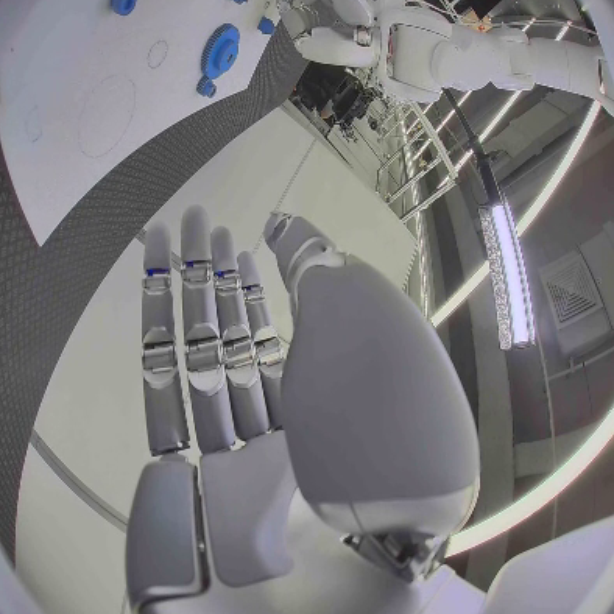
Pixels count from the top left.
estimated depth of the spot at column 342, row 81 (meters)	1.45
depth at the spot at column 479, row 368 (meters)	1.93
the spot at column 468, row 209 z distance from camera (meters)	2.39
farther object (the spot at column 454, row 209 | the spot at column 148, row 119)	spot at column 454, row 209
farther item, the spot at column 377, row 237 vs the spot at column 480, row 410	spot at column 480, row 410
